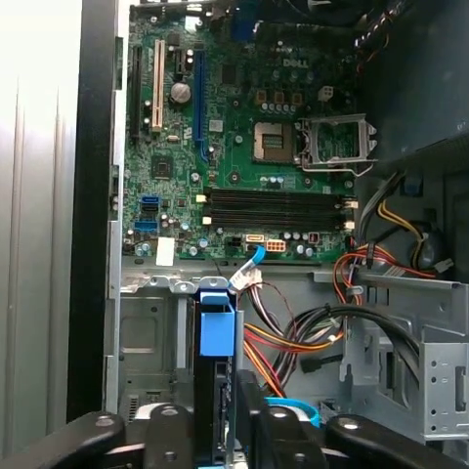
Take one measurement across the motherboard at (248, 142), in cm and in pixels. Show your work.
Actual span ≈ 22.0 cm
Opposite edges: (244, 257), (252, 39)
Span in the image = √((252 - 244)² + (257 - 39)²) = 218 px
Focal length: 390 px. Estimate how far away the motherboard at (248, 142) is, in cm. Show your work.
Depth = focal length · actual span / span in the image = 390 · 22.0 / 218 = 39.4 cm
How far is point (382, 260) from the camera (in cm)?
35.2
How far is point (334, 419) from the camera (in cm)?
11.1
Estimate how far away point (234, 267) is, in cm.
38.5
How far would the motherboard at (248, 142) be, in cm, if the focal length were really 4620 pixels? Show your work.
Depth = focal length · actual span / span in the image = 4620 · 22.0 / 218 = 466.2 cm
